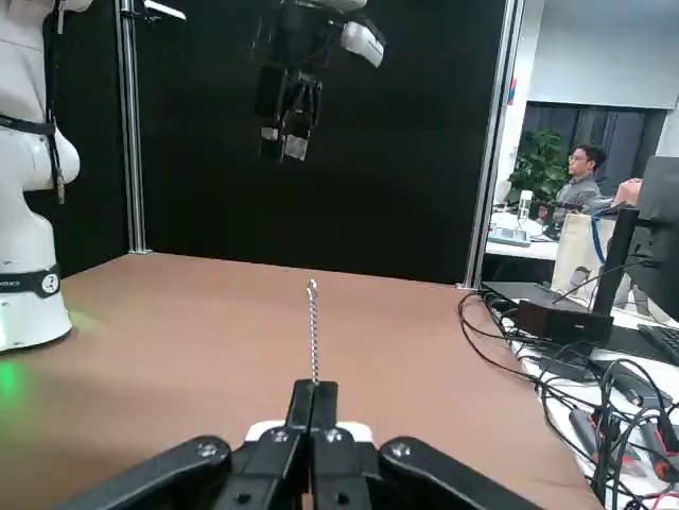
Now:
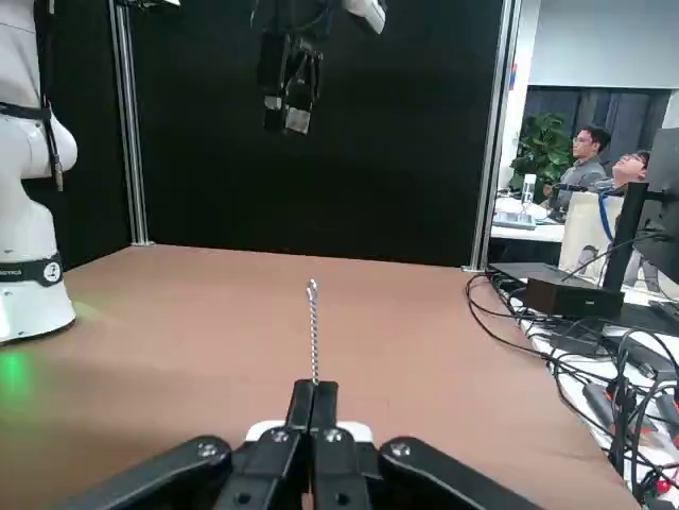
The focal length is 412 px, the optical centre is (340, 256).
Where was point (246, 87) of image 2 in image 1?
[248, 101]
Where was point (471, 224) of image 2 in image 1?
[466, 241]
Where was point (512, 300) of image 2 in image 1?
[504, 320]
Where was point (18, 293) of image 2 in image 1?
[16, 304]
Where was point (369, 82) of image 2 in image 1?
[369, 100]
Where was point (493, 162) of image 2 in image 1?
[490, 179]
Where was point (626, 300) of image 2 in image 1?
[616, 323]
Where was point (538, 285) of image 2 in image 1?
[529, 307]
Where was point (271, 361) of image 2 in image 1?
[264, 378]
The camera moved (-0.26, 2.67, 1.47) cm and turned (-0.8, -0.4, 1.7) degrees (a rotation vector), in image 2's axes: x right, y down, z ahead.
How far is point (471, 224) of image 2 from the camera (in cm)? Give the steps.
Same point in image 1: (466, 241)
Lens distortion: small
Without the rotation = (466, 241) rotated by (0.8, 0.4, -1.7) degrees = (469, 231)
Parallax in y = 231 - 224 = 7 px, too small to triangulate
Depth by eye: about 133.7 cm
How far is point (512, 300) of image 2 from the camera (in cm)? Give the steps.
Same point in image 1: (504, 320)
Lens distortion: small
Without the rotation = (504, 320) rotated by (0.8, 0.4, -1.7) degrees = (509, 309)
Parallax in y = 309 - 300 = 9 px, too small to triangulate
Depth by eye: about 110.0 cm
